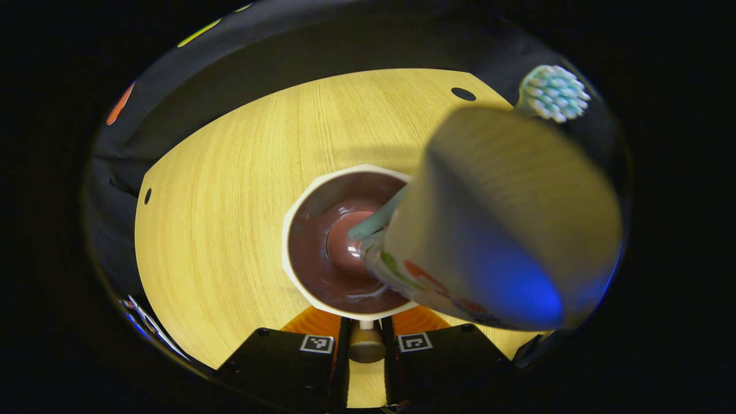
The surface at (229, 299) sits 0.212 meters from the camera.
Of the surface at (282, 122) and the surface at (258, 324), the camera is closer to the surface at (258, 324).
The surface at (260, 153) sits 0.271 meters from the camera.
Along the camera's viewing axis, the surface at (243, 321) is 0.196 meters out.
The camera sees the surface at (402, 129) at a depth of 0.262 meters.
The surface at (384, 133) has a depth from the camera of 0.263 meters.
